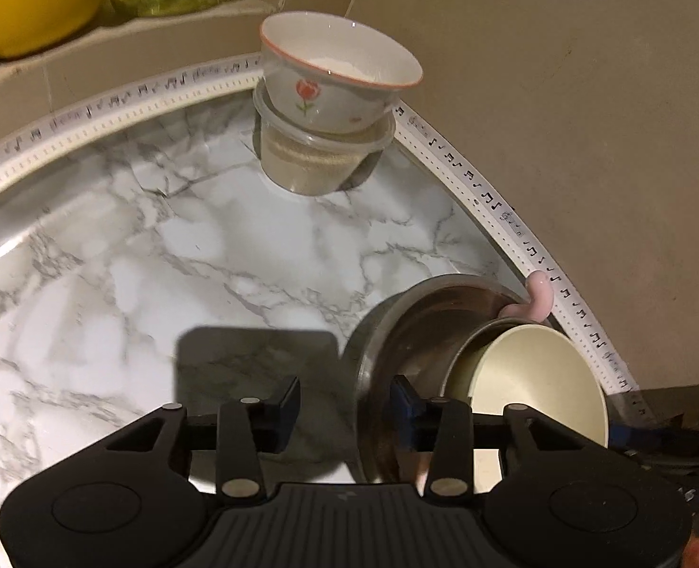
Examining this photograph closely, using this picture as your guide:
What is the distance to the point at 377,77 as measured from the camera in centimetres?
23.9

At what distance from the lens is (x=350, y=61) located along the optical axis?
240 millimetres

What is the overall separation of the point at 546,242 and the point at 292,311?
0.199 metres

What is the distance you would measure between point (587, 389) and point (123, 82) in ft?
1.131

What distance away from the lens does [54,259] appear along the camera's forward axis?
0.591 ft

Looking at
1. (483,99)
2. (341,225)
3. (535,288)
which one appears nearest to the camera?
(535,288)

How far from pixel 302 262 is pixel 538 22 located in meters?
0.241

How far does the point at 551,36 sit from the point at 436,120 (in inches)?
4.80

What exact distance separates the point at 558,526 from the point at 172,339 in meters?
0.206

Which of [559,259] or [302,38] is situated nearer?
[302,38]

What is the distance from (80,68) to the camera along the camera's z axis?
0.455 ft

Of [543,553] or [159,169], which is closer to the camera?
[543,553]

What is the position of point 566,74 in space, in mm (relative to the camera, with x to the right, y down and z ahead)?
(142, -140, 174)

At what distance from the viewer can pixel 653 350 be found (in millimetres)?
208

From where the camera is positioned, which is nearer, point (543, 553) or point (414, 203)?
point (543, 553)

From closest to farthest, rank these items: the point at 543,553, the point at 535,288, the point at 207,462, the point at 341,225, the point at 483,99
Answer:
the point at 543,553, the point at 207,462, the point at 535,288, the point at 483,99, the point at 341,225

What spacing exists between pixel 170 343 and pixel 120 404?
1.90 inches

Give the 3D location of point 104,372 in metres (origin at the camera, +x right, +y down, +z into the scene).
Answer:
(-0.141, 0.049, 0.167)

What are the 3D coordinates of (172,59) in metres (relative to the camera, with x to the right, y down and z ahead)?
(-0.121, -0.156, 0.188)

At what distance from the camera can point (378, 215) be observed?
0.301 metres

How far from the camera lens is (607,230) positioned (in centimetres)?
20.7

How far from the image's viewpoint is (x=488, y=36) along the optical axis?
0.643ft

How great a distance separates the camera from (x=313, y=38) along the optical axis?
21.8cm
